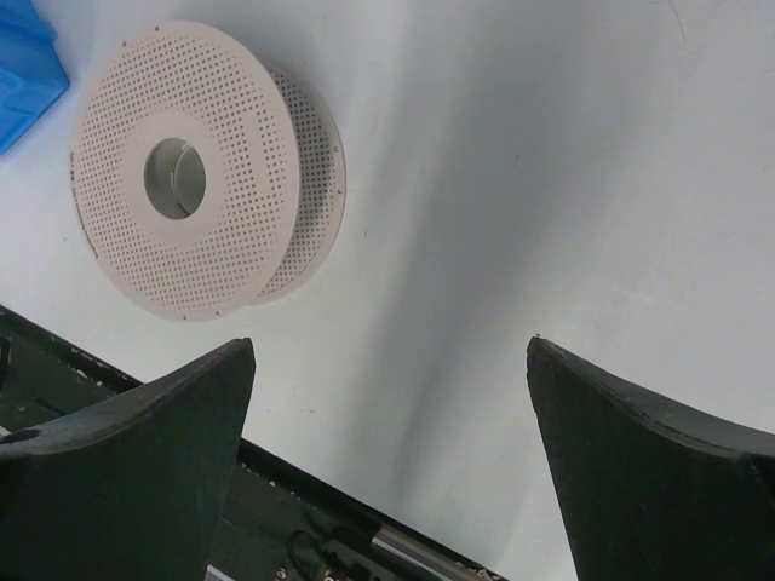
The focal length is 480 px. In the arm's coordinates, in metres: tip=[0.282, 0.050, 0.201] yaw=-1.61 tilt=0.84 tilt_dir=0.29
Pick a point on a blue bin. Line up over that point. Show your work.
Blue bin: pixel (33, 79)
Spot straight below the gripper: (484, 289)
Gap right in the picture ≈ -0.365 m
Gap up in the picture ≈ 0.168 m
Picture right, in the arm's axes = (cos(yaw), sin(yaw)) = (cos(-1.61), sin(-1.61)) = (-0.039, -0.999)
Picture up, in the arm's axes = (-sin(yaw), cos(yaw)) = (0.999, -0.039)
Move = gap right × picture right + gap up × picture up = -0.365 × (-0.039, -0.999) + 0.168 × (0.999, -0.039) = (0.182, 0.358) m
New position = tip + move = (0.282, 0.050) + (0.182, 0.358) = (0.464, 0.408) m
Length of the move = √(0.182² + 0.358²) = 0.402 m
Lined up before moving (within 0.02 m)? 0.402 ≥ 0.02, so no
